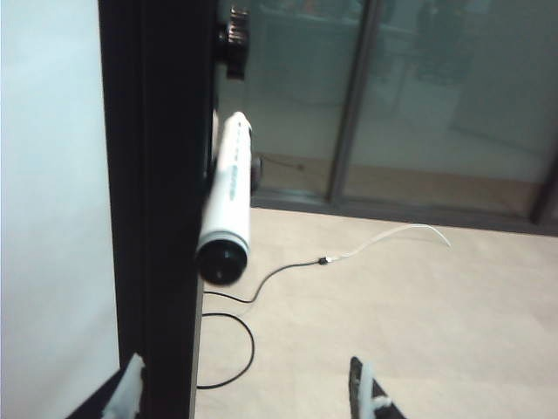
Q1. The marker pen at pixel (227,196) further away than pixel (253,102)?
[a] Yes
[b] No
A1. b

Q2. Pixel (534,45) further away than pixel (190,140)?
[a] No
[b] Yes
A2. b

Q3. Pixel (484,102) further away than pixel (452,383)?
[a] Yes
[b] No
A3. a

Q4. how far is it the marker pen at pixel (227,196) to pixel (452,383)
[a] 1.2 m
[b] 10.6 m
[c] 5.1 m
[d] 2.5 m
A4. a

Q5. Give the 3D distance separating pixel (253,102) and pixel (307,94). Roughly is fine.
A5. 0.2 m

Q6. What distance is pixel (387,55) from the camera at?
[a] 1.5 m
[b] 0.8 m
A6. a

Q7. Find the depth of pixel (307,94).
[a] 5.7 m
[b] 2.9 m
[c] 1.5 m
A7. c

